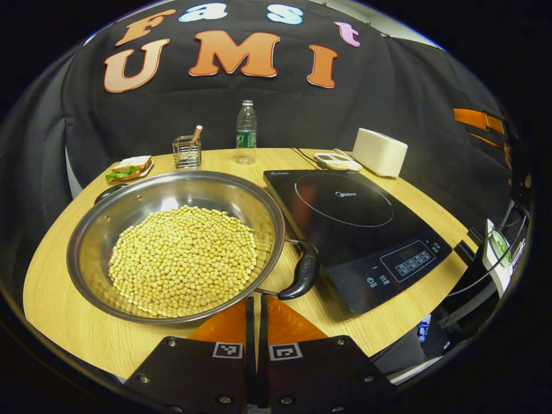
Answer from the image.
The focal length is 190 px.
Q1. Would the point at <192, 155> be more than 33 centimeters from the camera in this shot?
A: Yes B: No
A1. A

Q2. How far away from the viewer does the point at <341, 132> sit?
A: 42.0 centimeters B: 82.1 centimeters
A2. B

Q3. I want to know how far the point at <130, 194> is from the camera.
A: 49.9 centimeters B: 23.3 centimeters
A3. B

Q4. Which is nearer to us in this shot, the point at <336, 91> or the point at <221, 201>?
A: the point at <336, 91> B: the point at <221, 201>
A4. B

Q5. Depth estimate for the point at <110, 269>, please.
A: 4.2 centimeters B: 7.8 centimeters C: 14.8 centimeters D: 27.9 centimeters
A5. C

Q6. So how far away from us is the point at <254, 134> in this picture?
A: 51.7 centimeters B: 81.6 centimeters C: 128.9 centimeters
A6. A

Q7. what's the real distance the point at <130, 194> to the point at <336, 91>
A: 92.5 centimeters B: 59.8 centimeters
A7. A

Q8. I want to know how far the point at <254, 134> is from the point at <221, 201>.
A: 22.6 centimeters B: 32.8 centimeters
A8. B

